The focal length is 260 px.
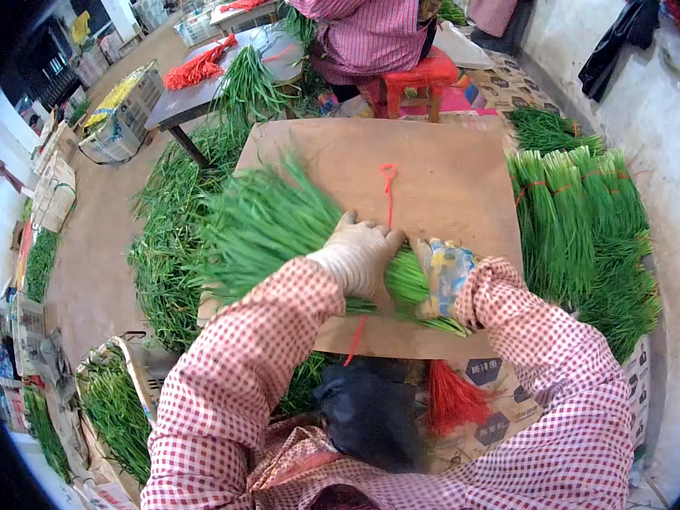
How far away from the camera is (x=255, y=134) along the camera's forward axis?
1.807 ft

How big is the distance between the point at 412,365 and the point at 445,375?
0.107 metres

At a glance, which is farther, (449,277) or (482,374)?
(482,374)

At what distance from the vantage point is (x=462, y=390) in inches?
25.59

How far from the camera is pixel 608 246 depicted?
0.595 m

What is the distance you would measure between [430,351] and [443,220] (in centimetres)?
22.7

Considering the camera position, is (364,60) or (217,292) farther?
(364,60)

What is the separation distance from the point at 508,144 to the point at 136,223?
190.3 cm

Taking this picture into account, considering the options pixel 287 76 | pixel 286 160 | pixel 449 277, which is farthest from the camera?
pixel 287 76

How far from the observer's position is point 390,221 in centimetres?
44.7

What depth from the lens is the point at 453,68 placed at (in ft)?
2.214

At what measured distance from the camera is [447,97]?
1025 mm

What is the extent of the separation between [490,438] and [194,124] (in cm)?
194.3

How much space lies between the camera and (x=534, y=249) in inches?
24.47

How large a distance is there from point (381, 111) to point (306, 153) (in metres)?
0.670

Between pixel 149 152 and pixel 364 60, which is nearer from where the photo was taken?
pixel 364 60

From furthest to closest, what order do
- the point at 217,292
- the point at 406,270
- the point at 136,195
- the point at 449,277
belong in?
the point at 136,195
the point at 217,292
the point at 406,270
the point at 449,277

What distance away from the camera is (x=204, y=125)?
3.859 ft

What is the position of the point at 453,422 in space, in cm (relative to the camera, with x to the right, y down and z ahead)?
(33.3, 52.1, 62.4)

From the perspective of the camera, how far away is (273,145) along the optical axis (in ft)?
1.728

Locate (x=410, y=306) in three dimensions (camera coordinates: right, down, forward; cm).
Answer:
(9.7, 7.1, 34.8)

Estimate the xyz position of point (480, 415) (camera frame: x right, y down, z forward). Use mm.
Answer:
(430, 518, 622)

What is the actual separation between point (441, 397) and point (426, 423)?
10.9cm
